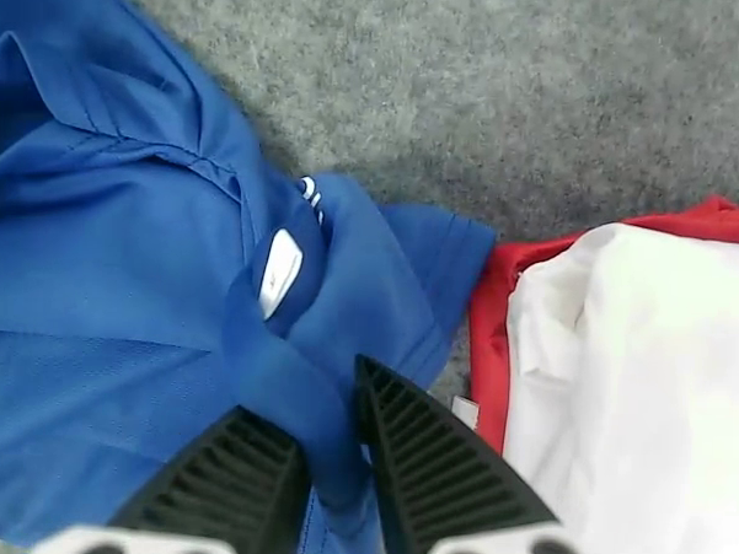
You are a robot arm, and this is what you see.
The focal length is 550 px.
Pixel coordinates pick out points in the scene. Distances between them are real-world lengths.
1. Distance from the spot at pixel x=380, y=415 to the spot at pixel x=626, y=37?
0.180 meters
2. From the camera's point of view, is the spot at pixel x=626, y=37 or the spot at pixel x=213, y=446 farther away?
My answer is the spot at pixel x=626, y=37.
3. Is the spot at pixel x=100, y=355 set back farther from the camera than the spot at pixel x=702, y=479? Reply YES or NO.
YES
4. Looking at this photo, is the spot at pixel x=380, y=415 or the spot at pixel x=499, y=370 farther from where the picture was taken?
It's the spot at pixel x=499, y=370.
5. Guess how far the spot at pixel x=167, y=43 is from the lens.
Roughly 0.193 meters from the viewpoint.
